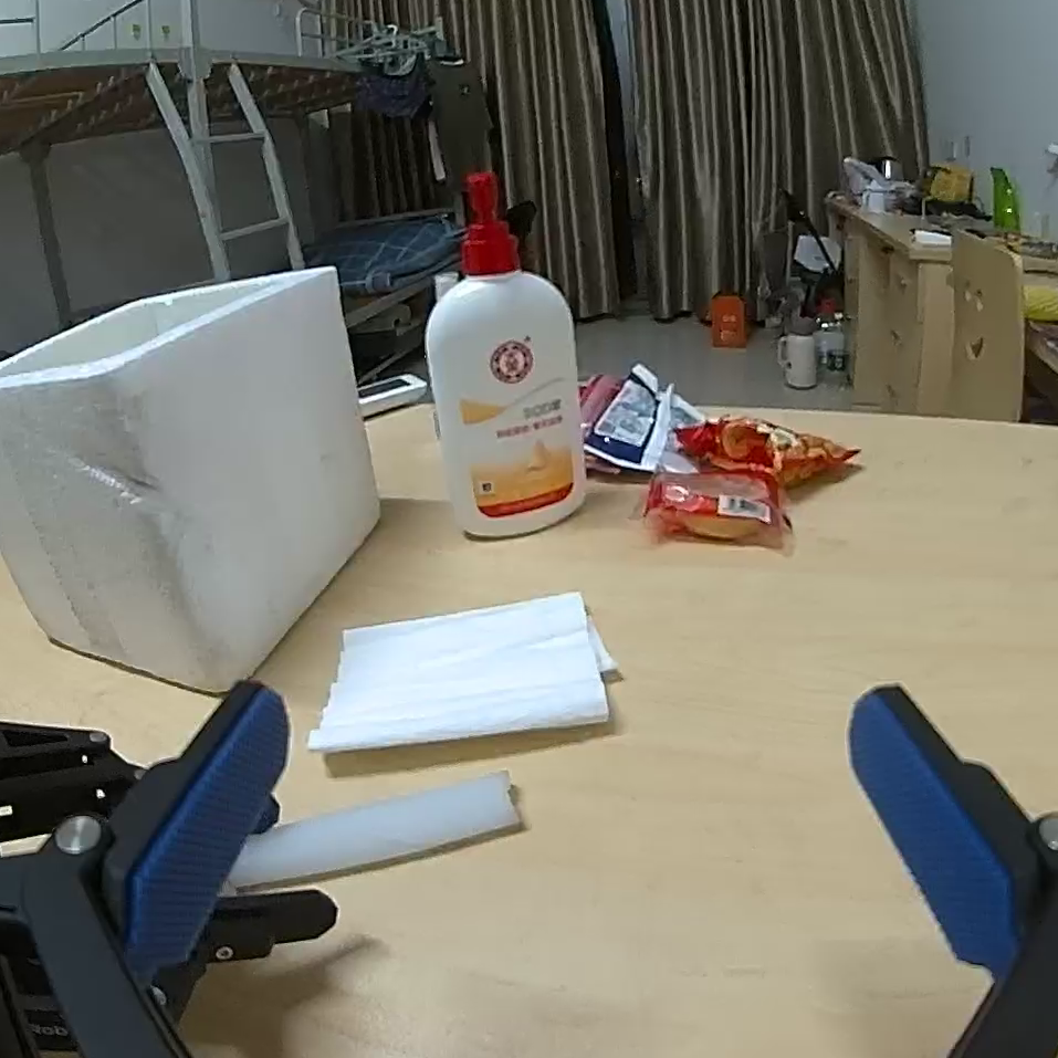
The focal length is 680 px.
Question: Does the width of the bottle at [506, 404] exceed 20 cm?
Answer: No.

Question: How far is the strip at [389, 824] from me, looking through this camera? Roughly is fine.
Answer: Roughly 20 cm.

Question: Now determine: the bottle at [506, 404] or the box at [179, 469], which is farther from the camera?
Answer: The bottle.

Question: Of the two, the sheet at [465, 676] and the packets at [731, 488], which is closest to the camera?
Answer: The sheet.

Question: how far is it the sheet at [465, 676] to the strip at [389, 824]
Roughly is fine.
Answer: Roughly 8 cm.

